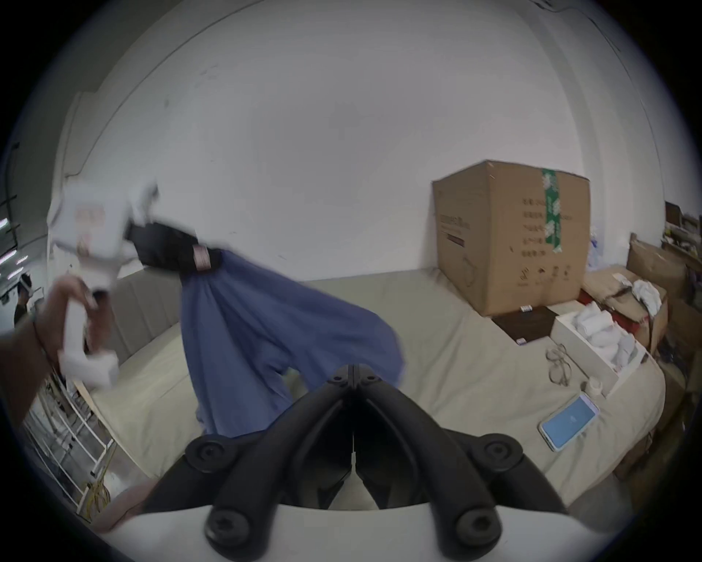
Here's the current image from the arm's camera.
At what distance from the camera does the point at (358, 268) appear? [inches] 47.9 in
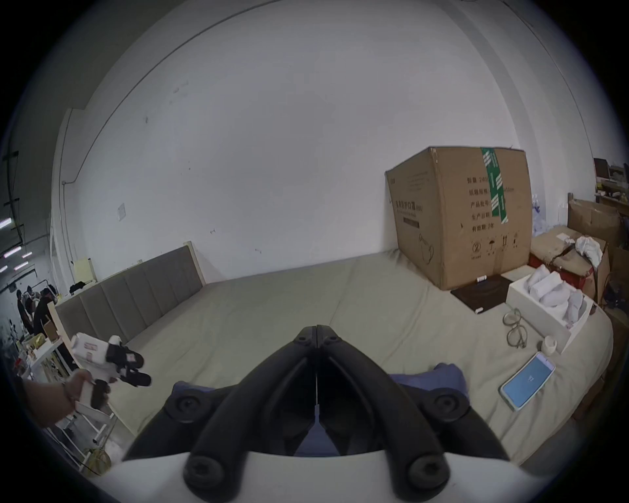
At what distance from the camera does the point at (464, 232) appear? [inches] 19.3 in
